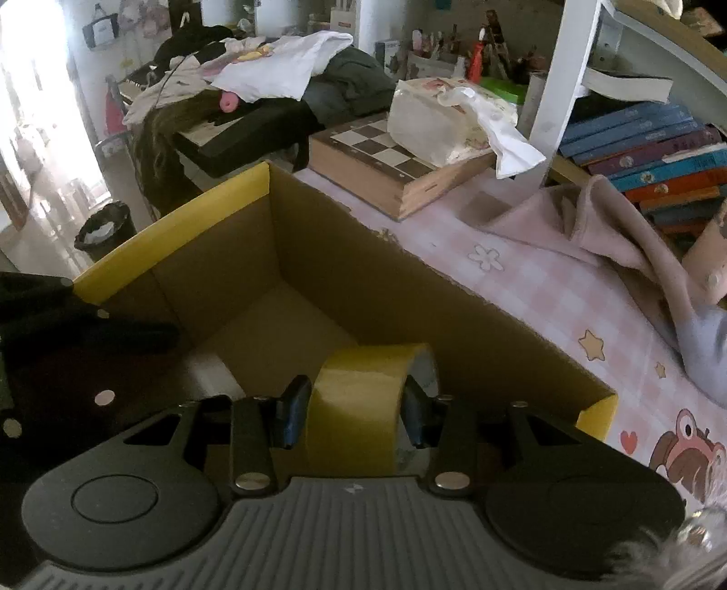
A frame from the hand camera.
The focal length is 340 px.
- Tell me the distance from the camera to pixel x=490, y=321. Measure in cm.
- about 14.3 centimeters
- does pixel x=532, y=77 sit further than 60 centimeters away from the lens
- no
- Is pixel x=130, y=324 nearer to the camera than pixel x=460, y=228, or the other way round?
- pixel x=130, y=324
- Identify the one closer to the camera: pixel x=299, y=64 or pixel x=430, y=90.
- pixel x=430, y=90
- Estimate how far from the lens pixel x=203, y=50 is. Measure in cm.
- about 52.3 centimeters
